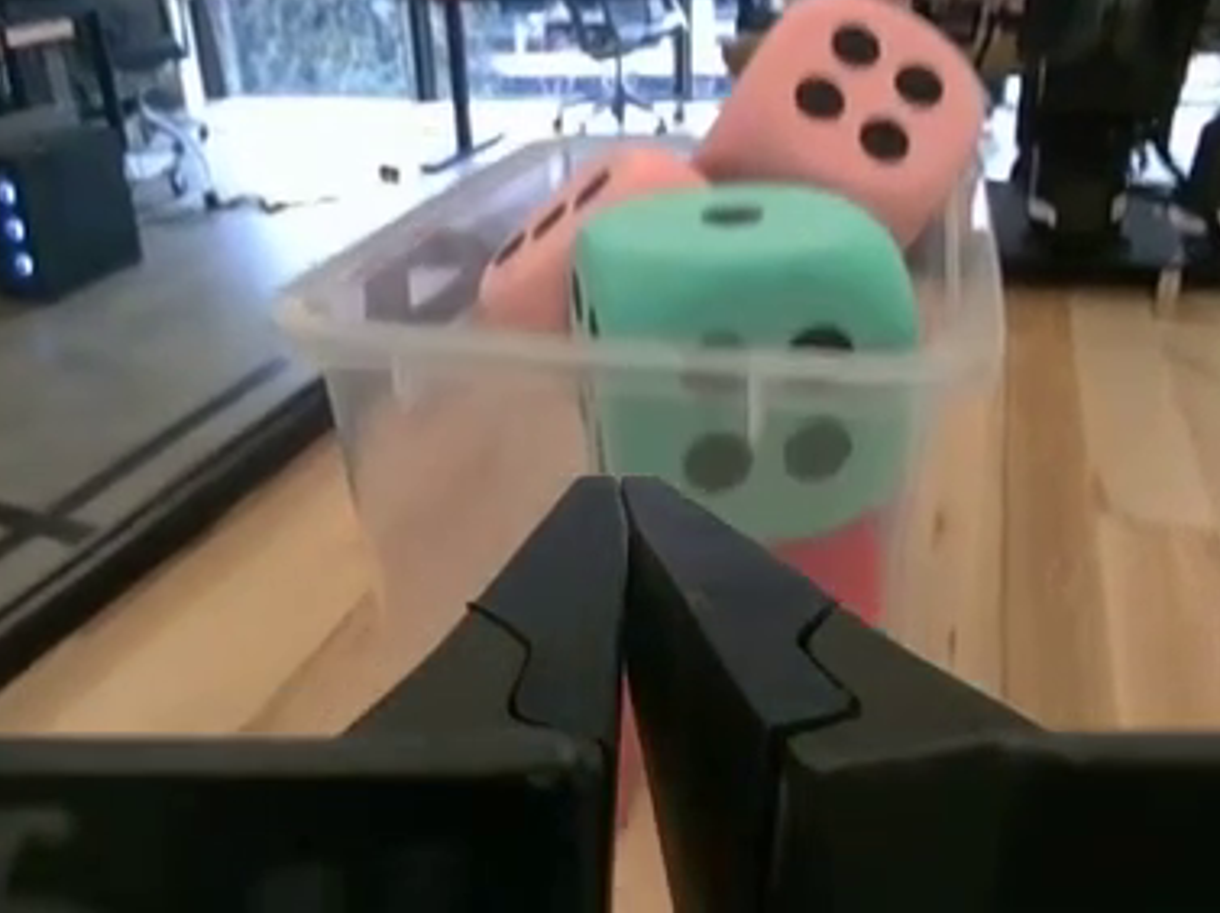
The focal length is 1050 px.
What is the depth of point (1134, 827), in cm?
3.5
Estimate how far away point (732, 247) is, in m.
0.261
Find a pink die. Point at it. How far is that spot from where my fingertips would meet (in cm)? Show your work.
Where the fingertips would meet: pixel (628, 523), depth ≈ 11.0 cm
Pink die: pixel (852, 118), depth ≈ 34.4 cm
Ahead = object depth - fingertip depth = 34.4 - 11.0 = 23.4 cm
Right of the fingertips ≈ 9.6 cm
Down from the fingertips ≈ -9.2 cm
Straight-line distance = sqrt(ahead^2 + right^2 + down^2) = sqrt(23.4^2 + 9.6^2 + (-9.2)^2) = 26.9 cm
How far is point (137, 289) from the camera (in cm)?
357.4
